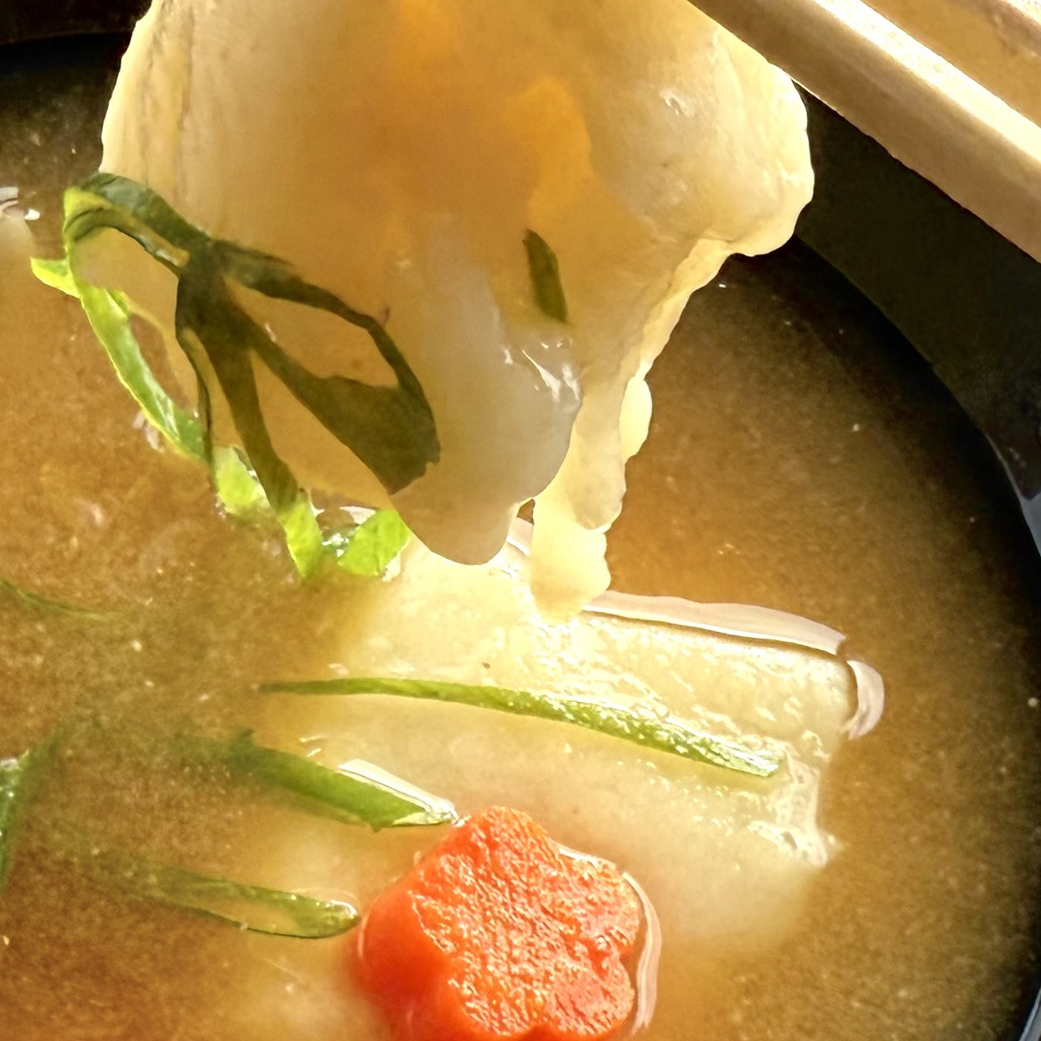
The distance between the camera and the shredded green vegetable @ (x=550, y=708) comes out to 30.5 centimeters.
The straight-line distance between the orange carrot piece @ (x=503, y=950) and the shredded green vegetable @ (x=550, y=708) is 3.0 centimeters.
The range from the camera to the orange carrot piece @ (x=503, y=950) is 28.7 centimeters.
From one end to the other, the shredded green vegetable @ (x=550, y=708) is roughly 5.0 centimeters.
